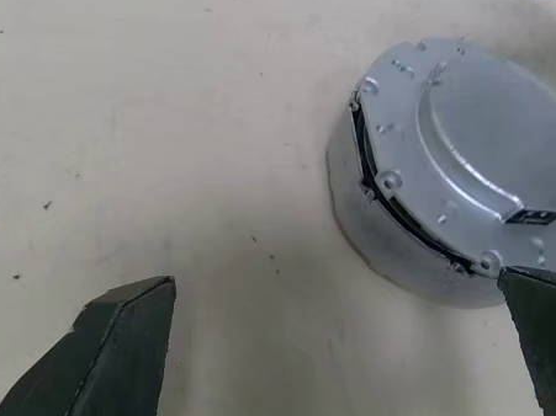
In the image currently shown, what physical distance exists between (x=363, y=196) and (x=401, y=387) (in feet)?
0.177

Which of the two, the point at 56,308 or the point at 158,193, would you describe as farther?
the point at 158,193

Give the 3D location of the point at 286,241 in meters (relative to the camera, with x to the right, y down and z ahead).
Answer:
(0.003, 0.010, 0.143)

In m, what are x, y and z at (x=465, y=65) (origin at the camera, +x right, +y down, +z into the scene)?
(0.061, -0.046, 0.159)

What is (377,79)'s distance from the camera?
0.150 meters

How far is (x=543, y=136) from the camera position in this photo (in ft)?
0.497

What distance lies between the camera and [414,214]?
12.7cm

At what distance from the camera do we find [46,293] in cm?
11.9

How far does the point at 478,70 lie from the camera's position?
0.159 meters

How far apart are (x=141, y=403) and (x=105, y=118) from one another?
96mm

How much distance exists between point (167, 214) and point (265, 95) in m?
0.057

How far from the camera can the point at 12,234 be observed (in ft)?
0.406

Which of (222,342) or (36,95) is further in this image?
(36,95)

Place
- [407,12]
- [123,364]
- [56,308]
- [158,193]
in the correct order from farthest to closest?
[407,12] → [158,193] → [56,308] → [123,364]

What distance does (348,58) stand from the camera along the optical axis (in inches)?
7.39

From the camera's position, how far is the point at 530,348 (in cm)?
9.0

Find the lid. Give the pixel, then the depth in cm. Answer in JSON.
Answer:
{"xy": [492, 163], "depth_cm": 13.8}

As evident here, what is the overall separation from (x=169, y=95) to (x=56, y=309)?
75mm

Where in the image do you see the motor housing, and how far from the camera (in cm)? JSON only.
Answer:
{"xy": [381, 249], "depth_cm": 14.0}
